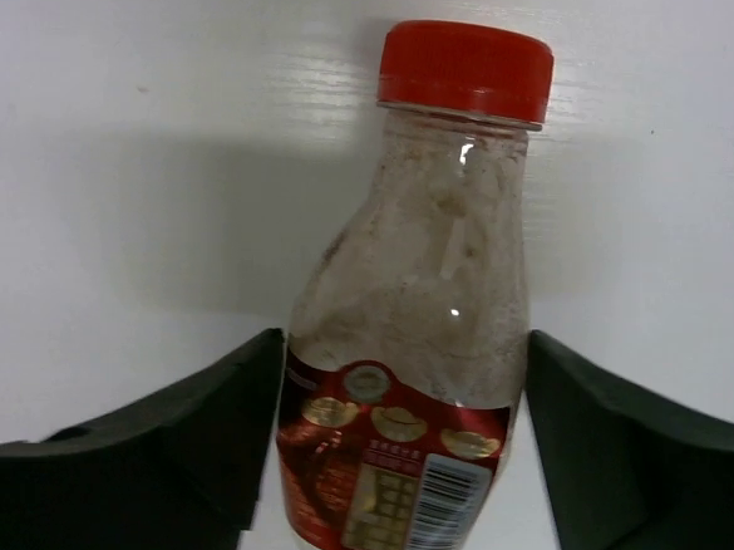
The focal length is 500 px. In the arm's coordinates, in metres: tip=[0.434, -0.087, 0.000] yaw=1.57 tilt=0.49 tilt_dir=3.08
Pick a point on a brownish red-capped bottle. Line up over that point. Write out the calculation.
Brownish red-capped bottle: pixel (410, 324)
Going straight down, the gripper lands at: (401, 340)
Gap right in the picture ~ 0.001 m
Gap up in the picture ~ 0.020 m
Picture right, in the arm's axes = (cos(yaw), sin(yaw)) = (cos(1.57), sin(1.57)) = (0.001, 1.000)
Picture up, in the arm's axes = (-sin(yaw), cos(yaw)) = (-1.000, 0.001)
Move = gap right * picture right + gap up * picture up = 0.001 * (0.001, 1.000) + 0.020 * (-1.000, 0.001) = (-0.020, 0.001) m
Target = tip + move = (0.434, -0.087) + (-0.020, 0.001) = (0.414, -0.086) m
Length of the move = sqrt((-0.020)**2 + 0.001**2) = 0.02002 m
Lined up already (within 0.02 m)? 0.02002 >= 0.02, so no
